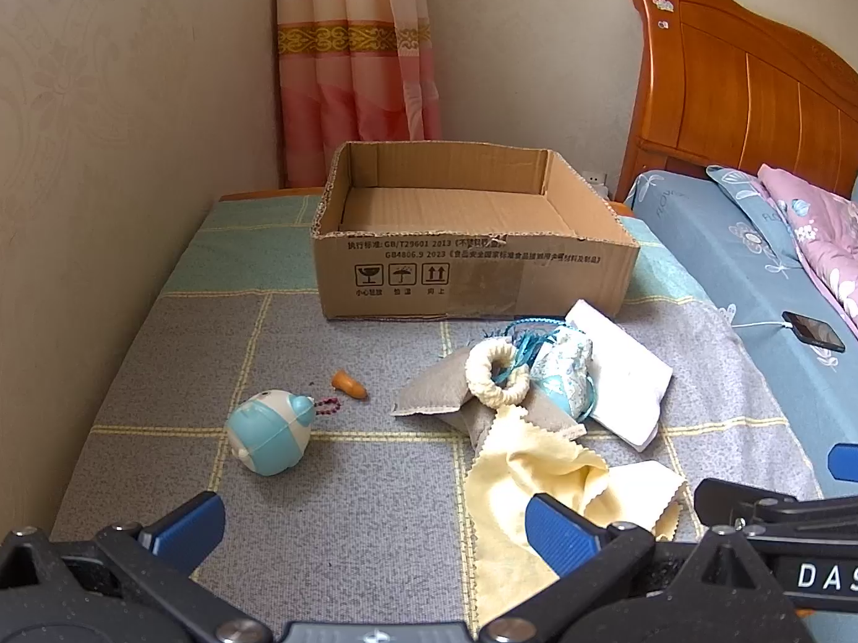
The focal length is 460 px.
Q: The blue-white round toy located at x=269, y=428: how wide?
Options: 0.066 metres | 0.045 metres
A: 0.045 metres
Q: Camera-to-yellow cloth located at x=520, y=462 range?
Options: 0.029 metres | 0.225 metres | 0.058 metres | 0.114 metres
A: 0.225 metres
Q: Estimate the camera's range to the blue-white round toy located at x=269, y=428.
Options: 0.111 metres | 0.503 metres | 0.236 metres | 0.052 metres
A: 0.236 metres
